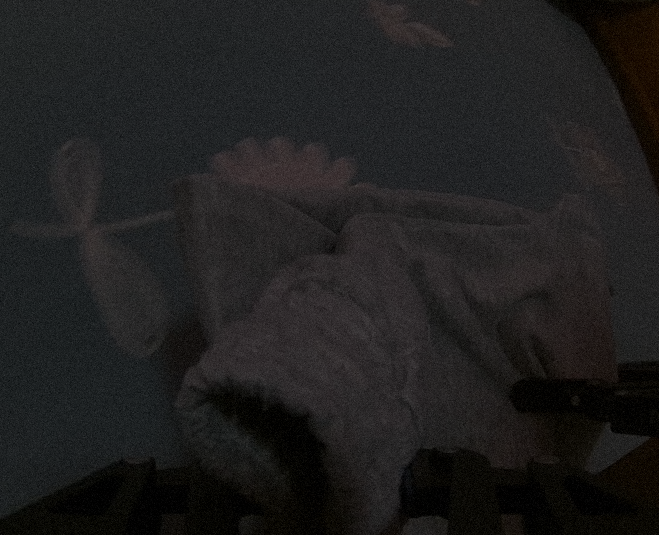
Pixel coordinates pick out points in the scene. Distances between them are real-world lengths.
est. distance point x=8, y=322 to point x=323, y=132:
24.9 centimeters
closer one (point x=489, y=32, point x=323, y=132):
point x=323, y=132
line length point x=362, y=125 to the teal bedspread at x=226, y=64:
11.8 centimeters
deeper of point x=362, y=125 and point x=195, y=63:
point x=362, y=125
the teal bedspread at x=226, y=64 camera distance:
30.9 centimeters
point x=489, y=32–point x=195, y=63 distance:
45.9 centimeters
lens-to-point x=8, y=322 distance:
18.7 centimeters
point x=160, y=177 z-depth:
25.6 centimeters
